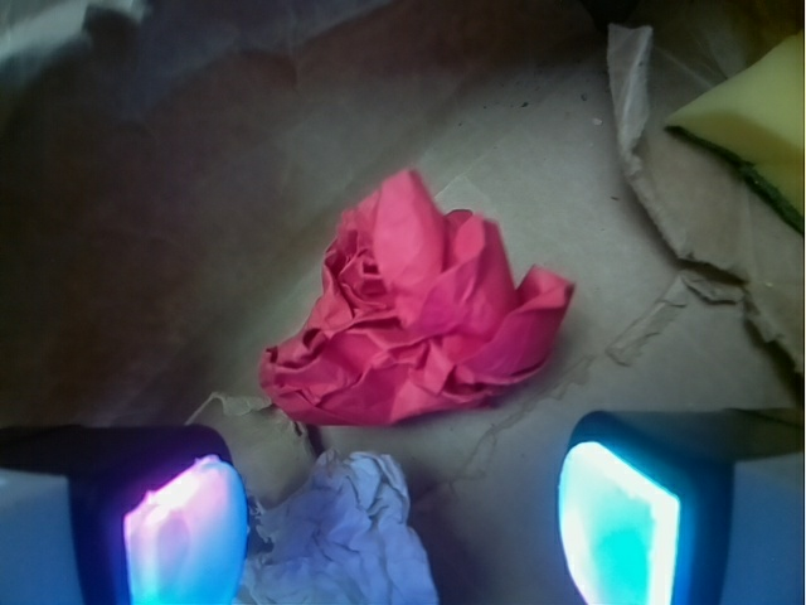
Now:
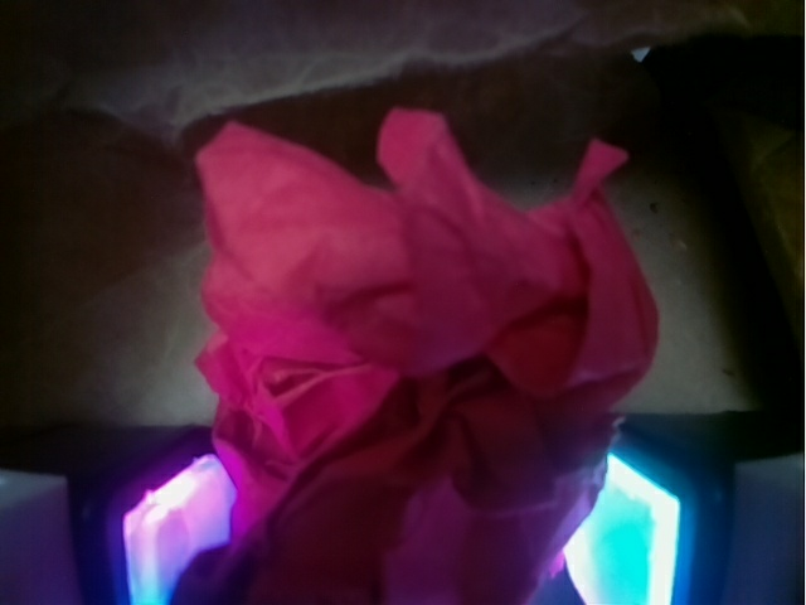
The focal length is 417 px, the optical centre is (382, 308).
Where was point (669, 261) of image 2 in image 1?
[587, 131]
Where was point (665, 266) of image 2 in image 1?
[584, 135]
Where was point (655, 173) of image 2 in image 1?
[589, 74]
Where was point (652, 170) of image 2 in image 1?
[587, 73]
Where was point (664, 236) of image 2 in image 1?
[587, 115]
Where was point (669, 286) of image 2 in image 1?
[584, 147]
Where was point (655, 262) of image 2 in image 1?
[577, 132]
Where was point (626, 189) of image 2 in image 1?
[565, 86]
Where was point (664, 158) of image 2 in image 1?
[598, 63]
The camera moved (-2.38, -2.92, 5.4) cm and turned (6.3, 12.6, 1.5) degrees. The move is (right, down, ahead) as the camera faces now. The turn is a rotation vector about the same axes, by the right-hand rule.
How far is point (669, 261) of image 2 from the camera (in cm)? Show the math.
Match in image 1: (587, 131)
Lens distortion: too large to triangulate
Depth ≈ 7.6 cm
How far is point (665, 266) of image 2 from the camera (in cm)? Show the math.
Match in image 1: (584, 135)
Lens distortion: too large to triangulate
Depth ≈ 7.5 cm
